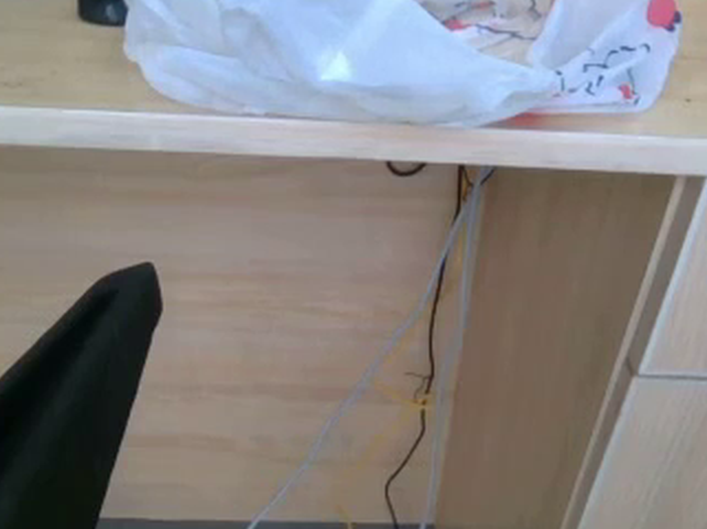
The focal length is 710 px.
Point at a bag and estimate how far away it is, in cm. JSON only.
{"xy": [276, 29], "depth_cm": 23.9}
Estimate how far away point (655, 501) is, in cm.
49.2
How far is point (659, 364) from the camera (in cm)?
42.7
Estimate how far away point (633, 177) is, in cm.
40.9
